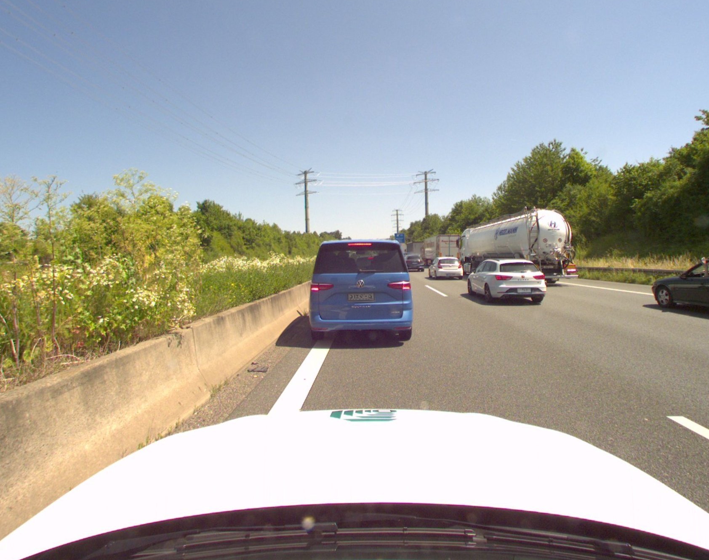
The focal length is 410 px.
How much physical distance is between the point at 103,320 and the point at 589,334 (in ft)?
25.6

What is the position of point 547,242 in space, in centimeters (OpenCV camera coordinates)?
(917, -181, 1928)

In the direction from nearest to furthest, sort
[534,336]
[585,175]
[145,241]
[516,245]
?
[145,241], [534,336], [516,245], [585,175]

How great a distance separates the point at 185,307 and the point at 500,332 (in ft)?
20.3

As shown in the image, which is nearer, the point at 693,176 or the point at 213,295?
the point at 213,295

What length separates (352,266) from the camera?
7.17 metres

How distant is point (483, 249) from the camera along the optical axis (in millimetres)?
27447

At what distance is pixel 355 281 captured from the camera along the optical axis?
6972 mm

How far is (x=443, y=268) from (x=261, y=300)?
2001 cm

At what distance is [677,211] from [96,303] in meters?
32.2

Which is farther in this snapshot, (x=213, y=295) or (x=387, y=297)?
(x=387, y=297)

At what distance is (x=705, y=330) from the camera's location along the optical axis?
7.93m

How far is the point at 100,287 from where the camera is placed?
4.38m

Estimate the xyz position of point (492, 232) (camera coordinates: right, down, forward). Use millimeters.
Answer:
(8603, -2970, 25259)

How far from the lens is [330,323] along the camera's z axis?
7050mm

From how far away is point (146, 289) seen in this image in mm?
4310

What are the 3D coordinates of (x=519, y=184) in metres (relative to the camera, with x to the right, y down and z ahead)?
(22.38, -12.75, 54.46)

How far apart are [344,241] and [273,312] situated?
7.10 feet

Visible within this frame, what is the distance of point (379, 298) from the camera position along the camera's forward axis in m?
7.11

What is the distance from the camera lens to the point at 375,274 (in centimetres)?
708

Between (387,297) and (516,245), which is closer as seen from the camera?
(387,297)

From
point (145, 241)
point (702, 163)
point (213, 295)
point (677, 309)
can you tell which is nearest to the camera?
point (145, 241)

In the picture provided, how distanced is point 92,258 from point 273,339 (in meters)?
37.3
